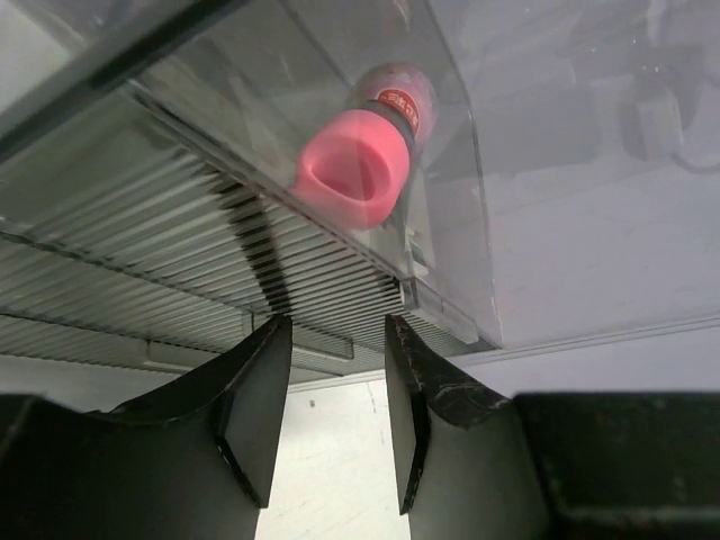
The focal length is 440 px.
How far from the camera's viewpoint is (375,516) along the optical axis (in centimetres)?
38.8

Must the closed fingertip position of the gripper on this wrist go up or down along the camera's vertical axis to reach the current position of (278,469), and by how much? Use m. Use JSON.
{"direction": "down", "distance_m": 0.114}

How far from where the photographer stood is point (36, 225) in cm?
8.9

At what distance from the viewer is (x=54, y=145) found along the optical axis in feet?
0.226

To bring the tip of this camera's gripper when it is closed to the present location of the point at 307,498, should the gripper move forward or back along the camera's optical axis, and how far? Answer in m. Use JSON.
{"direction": "forward", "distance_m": 0.163}

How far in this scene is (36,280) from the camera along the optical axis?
111 millimetres

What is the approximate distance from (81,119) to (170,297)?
7.4 centimetres

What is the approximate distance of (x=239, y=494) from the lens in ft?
0.280

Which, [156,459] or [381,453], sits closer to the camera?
[156,459]

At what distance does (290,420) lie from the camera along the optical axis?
320mm

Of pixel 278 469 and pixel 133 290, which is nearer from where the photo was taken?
pixel 133 290

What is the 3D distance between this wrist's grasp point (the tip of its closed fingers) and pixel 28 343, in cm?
11.3

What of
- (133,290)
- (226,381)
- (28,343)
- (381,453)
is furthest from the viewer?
(381,453)

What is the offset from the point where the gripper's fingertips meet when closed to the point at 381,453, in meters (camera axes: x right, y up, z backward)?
(0.035, -0.158, -0.280)

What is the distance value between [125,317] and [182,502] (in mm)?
94

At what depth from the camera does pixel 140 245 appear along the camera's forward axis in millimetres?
101

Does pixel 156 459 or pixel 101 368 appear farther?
pixel 101 368

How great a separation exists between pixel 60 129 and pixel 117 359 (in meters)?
0.146

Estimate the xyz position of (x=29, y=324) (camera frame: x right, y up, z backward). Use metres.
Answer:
(-0.104, -0.016, -0.141)

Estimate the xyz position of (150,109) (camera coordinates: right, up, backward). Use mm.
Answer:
(-30, 24, -65)

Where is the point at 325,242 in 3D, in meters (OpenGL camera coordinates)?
(-0.006, 0.008, -0.110)

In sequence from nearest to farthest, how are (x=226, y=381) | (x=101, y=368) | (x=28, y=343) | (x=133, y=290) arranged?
(x=226, y=381)
(x=133, y=290)
(x=28, y=343)
(x=101, y=368)

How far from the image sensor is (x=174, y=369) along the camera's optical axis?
0.189m

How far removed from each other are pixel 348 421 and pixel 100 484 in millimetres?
362

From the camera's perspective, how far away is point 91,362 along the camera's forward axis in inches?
7.60
